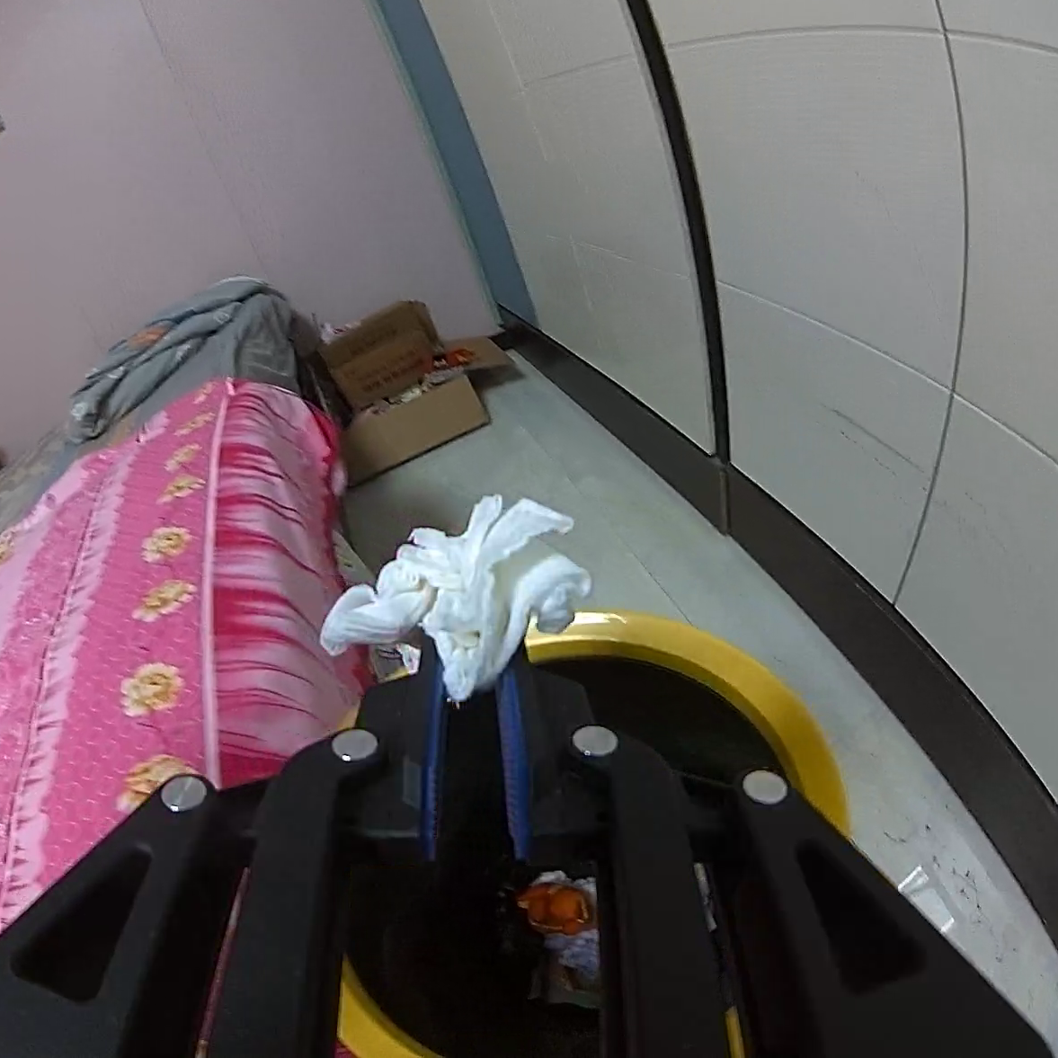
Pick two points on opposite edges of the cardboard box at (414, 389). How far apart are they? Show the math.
Actual size ≈ 40.2 cm
Opposite edges: (379, 312), (440, 444)
Size in pixels = √((440 - 379)² + (444 - 312)²) = 145 px
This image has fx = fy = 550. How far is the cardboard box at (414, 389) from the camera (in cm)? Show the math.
Depth = focal length × actual size / size in pixels = 550 × 40.2 / 145 = 152.5 cm
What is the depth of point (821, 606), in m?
0.714
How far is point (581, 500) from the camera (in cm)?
119.4
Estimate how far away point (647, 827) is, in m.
0.060
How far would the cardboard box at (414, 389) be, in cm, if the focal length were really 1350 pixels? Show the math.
Depth = focal length × actual size / size in pixels = 1350 × 40.2 / 145 = 374.3 cm
